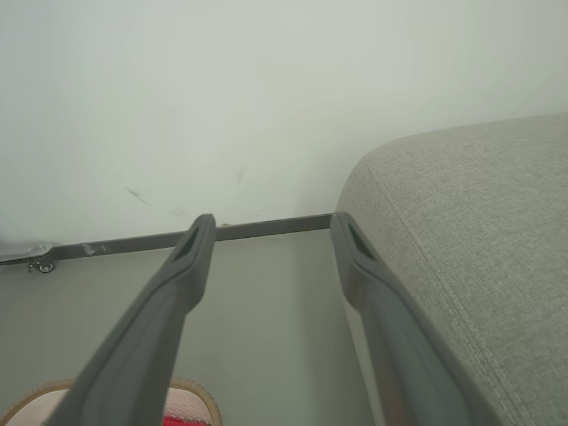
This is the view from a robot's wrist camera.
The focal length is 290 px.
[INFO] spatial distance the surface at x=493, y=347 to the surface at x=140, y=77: 65.2 cm
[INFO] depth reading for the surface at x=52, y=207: 70.9 cm
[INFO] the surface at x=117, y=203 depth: 71.7 cm
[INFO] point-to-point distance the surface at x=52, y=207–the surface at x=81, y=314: 29.3 cm
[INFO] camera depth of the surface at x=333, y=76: 58.5 cm
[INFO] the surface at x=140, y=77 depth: 56.2 cm
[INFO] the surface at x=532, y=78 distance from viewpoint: 60.1 cm
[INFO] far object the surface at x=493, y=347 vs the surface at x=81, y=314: the surface at x=81, y=314
